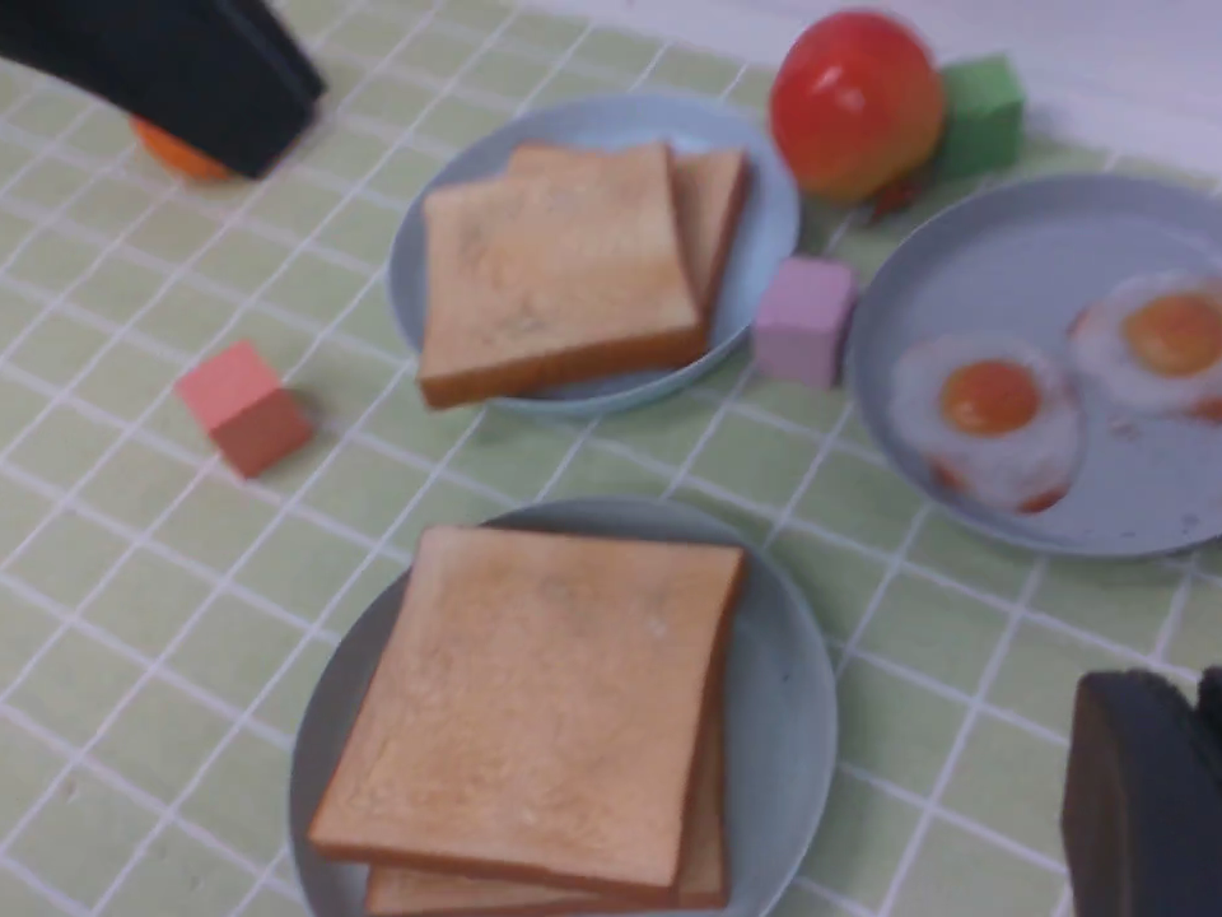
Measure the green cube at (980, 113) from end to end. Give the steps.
Real span ≈ 5.1 cm
Endpoints: (976, 175), (985, 58)
Apparent span = √((985 - 976)² + (175 - 58)²) = 117 px
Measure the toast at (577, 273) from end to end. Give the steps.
Real span ≈ 11.0 cm
Endpoints: (427, 304), (681, 252)
Apparent span = √((681 - 427)² + (304 - 252)²) = 259 px
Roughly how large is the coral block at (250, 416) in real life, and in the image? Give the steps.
Real span ≈ 5.0 cm
Endpoints: (209, 359), (280, 457)
Apparent span = √((280 - 209)² + (457 - 359)²) = 121 px
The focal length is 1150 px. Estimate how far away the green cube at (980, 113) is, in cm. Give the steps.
Depth = focal length · real span / apparent span = 1150 · 5.1 / 117 = 50.1 cm
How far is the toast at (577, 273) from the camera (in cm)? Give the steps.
Depth = focal length · real span / apparent span = 1150 · 11.0 / 259 = 48.8 cm
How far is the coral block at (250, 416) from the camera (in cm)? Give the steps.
Depth = focal length · real span / apparent span = 1150 · 5.0 / 121 = 47.5 cm
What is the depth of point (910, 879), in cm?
36.7
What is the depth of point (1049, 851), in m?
0.37
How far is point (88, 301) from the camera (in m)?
0.57
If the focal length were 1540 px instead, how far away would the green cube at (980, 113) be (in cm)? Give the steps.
Depth = focal length · real span / apparent span = 1540 · 5.1 / 117 = 67.1 cm
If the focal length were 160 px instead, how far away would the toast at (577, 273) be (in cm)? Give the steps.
Depth = focal length · real span / apparent span = 160 · 11.0 / 259 = 6.8 cm
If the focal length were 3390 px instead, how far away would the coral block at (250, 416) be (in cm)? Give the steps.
Depth = focal length · real span / apparent span = 3390 · 5.0 / 121 = 140.1 cm
